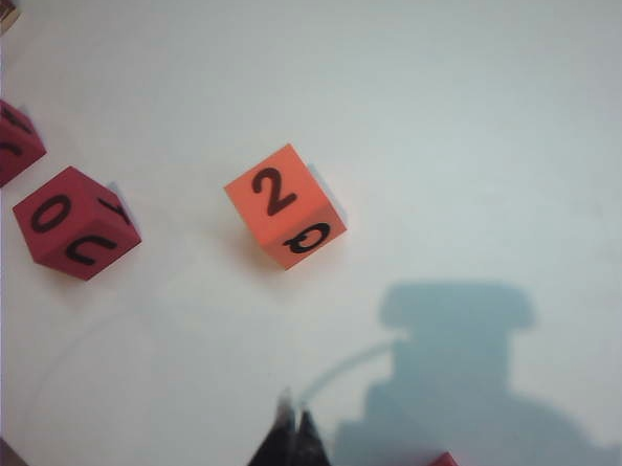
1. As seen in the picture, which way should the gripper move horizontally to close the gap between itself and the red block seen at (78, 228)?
left
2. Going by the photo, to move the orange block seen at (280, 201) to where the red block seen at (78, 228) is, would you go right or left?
left
